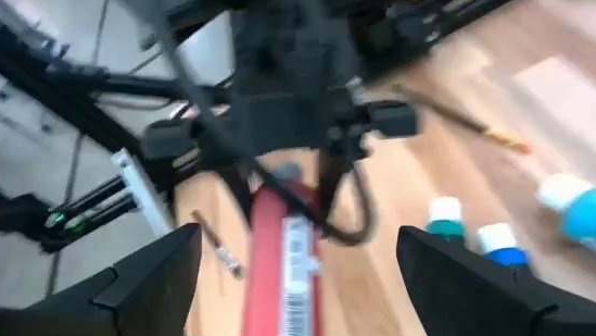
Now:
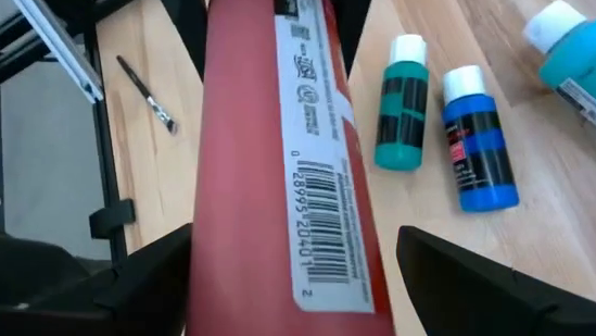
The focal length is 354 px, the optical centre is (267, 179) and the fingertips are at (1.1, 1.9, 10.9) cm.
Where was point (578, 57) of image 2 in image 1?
[591, 219]
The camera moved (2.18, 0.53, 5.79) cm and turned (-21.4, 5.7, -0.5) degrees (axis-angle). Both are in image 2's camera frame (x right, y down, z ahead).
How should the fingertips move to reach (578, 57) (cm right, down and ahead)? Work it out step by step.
Match in image 1: (591, 219)
Lens distortion: small
Corrected for the turn = (591, 219) rotated by (21.4, -5.7, 0.5) degrees = (539, 89)
Shift in x = 539 − 578 = -39 px
Pixels from centre = 539 − 267 = 272 px
Depth = (focal length × move right − pixels from centre × move ahead) ÷ shift = (354 × 2.18 − 272 × 5.79) ÷ (-39) = (771.72 − 1574.88) ÷ (-39) = -803.16 ÷ (-39) = 20.6 cm
Right of the camera ≈ 18.3 cm
Down from the camera ≈ -7.1 cm
From the fingertips = (right, down, depth) − fingertips = (18.3, -7.1, 20.6) − (1.1, 1.9, 10.9) = (17.2, -9.0, 9.7) cm
Between the fingers? no
